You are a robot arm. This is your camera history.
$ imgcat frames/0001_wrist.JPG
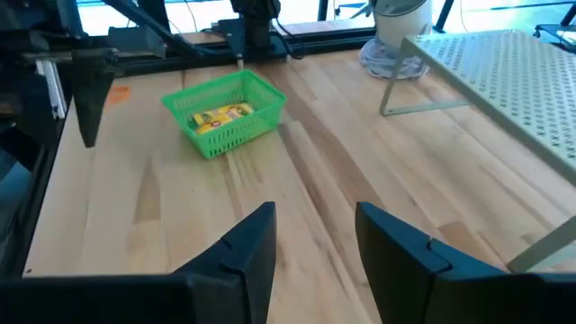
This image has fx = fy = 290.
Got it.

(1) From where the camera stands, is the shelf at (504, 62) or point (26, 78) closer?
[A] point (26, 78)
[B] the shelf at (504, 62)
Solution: A
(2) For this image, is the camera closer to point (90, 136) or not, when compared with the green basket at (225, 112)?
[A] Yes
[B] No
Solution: A
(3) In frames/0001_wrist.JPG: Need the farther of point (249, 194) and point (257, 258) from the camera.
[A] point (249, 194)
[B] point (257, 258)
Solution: A
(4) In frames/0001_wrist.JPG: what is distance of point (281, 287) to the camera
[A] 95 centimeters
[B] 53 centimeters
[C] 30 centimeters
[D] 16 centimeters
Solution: C
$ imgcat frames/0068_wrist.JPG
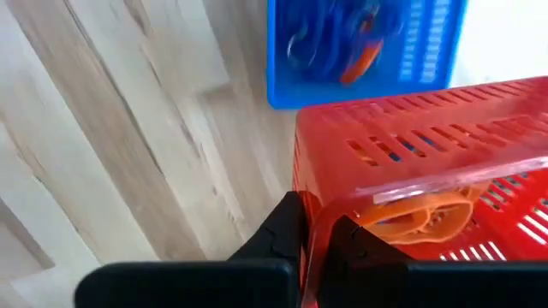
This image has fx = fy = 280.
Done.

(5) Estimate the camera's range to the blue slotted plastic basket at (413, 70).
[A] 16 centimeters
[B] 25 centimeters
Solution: B
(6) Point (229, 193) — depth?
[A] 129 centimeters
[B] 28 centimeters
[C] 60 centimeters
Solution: B
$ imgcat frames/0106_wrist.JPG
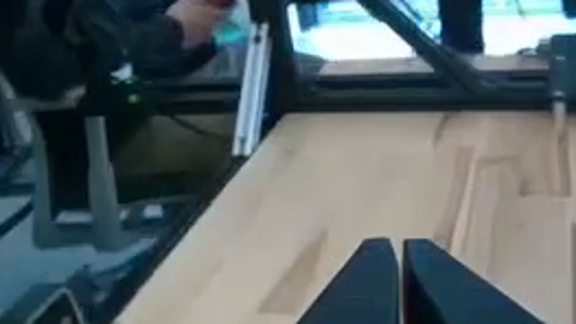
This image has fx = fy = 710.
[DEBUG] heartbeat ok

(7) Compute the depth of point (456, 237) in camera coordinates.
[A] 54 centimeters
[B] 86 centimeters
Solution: A
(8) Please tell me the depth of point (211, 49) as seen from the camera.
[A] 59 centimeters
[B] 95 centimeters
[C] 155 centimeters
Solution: B
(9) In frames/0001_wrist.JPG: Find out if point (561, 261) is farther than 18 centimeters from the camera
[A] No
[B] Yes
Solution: B
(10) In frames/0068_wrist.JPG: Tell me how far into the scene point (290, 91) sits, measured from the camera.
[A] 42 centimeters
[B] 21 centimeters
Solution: B
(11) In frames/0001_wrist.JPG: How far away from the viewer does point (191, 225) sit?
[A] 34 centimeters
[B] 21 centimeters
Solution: A
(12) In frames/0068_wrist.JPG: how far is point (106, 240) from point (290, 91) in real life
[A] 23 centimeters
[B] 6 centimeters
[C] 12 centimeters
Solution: A
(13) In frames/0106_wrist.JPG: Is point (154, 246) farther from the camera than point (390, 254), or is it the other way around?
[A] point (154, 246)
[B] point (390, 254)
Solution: A
